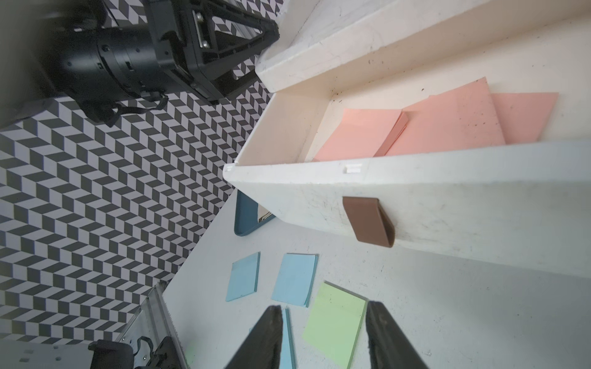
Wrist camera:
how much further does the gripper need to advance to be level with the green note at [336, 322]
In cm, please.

Roughly 11.5 centimeters.

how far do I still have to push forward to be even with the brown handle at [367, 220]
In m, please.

Something like 0.031 meters.

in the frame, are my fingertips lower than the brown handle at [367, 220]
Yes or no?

Yes.

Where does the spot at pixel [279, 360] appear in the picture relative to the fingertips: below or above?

The spot at pixel [279, 360] appears below the fingertips in the picture.

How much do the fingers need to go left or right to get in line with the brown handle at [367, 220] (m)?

0.030 meters right, roughly.

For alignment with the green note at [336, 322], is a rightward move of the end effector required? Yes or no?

Yes

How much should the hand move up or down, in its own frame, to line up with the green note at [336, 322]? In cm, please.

Move the gripper 18.4 centimeters down.

